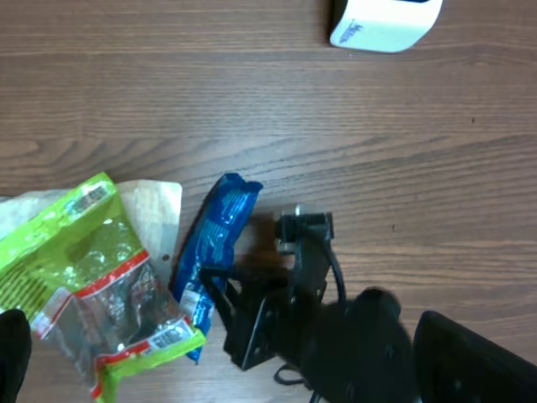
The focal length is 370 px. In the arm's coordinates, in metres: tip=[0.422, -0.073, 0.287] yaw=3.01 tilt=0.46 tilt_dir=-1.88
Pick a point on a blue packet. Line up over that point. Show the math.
Blue packet: pixel (231, 200)
Where the gripper would land: (191, 234)
Offset right in the image ≈ 0.036 m
Offset up in the image ≈ 0.034 m
Image right, in the arm's axes = (cos(yaw), sin(yaw)) = (cos(3.01), sin(3.01)) = (-0.991, 0.131)
Image up, in the arm's axes = (-sin(yaw), cos(yaw)) = (-0.131, -0.991)
Move = offset right × image right + offset up × image up = 0.036 × (-0.991, 0.131) + 0.034 × (-0.131, -0.991) = (-0.040, -0.029) m
New position = tip + move = (0.422, -0.073) + (-0.040, -0.029) = (0.382, -0.102) m
Distance to move = √((-0.040)² + (-0.029)²) = 0.049 m
Lined up before moving (within 0.02 m)? 0.049 ≥ 0.02, so no
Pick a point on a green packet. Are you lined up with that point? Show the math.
Green packet: pixel (66, 270)
Where the gripper would land: (191, 234)
Offset right in the image ≈ -0.106 m
Offset up in the image ≈ -0.026 m
Image right, in the arm's axes = (cos(yaw), sin(yaw)) = (cos(3.01), sin(3.01)) = (-0.991, 0.131)
Image up, in the arm's axes = (-sin(yaw), cos(yaw)) = (-0.131, -0.991)
Move = offset right × image right + offset up × image up = -0.106 × (-0.991, 0.131) + (-0.026) × (-0.131, -0.991) = (0.108, 0.012) m
New position = tip + move = (0.422, -0.073) + (0.108, 0.012) = (0.530, -0.061) m
Distance to move = √(0.108² + 0.012²) = 0.109 m
Lined up (within 0.02 m)? 0.109 ≥ 0.02, so no
